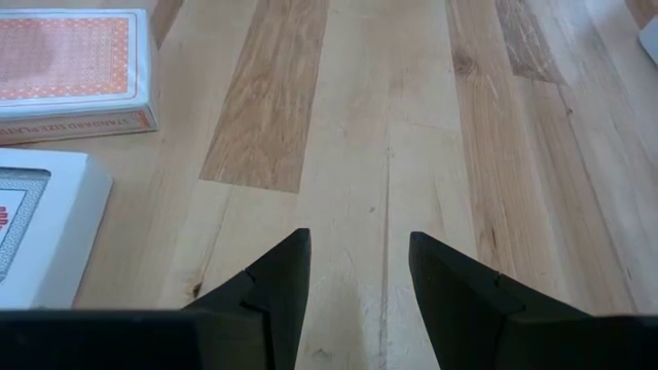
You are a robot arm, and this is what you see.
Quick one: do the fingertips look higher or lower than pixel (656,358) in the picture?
Higher.
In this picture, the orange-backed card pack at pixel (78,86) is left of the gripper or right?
Left.
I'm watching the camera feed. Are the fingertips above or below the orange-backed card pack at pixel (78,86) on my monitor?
Below.
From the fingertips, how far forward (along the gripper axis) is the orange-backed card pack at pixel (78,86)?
5.6 cm.
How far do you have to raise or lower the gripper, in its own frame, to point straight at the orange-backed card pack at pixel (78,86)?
Up 4.5 cm.
